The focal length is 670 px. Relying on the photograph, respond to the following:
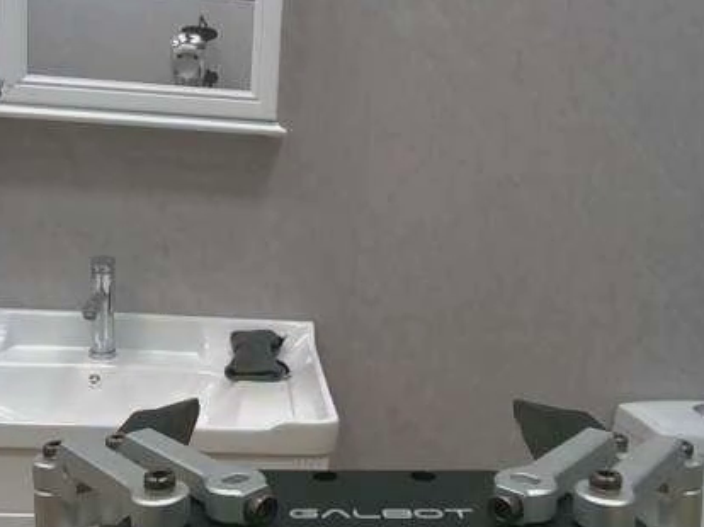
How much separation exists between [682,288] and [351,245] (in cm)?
69.2

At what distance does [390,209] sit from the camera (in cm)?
128.6

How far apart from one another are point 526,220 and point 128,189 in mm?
767

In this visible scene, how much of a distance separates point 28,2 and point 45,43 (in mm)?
69

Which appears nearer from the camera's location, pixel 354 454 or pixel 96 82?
pixel 96 82

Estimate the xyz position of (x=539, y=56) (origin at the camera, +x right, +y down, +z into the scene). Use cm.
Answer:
(35.8, -39.5, 127.4)

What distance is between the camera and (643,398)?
55.46 inches

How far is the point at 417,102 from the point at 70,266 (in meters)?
0.719

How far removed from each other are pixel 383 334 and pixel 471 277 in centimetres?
20.8

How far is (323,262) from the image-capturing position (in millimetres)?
1288

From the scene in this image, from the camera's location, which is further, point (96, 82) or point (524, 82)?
point (524, 82)

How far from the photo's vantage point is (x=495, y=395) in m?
1.372

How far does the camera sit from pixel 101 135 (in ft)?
3.885

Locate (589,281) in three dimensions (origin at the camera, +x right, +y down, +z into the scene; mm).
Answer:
(478, 36, 1356)

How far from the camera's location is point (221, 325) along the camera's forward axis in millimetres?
1267

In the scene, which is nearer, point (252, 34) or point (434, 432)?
point (252, 34)

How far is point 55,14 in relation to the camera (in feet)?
3.561

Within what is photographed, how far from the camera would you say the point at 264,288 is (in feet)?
4.206

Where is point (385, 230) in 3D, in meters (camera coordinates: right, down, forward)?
(0.064, -0.065, 1.292)

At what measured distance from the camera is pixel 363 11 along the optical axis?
1.216m

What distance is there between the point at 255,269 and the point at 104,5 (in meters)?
0.534
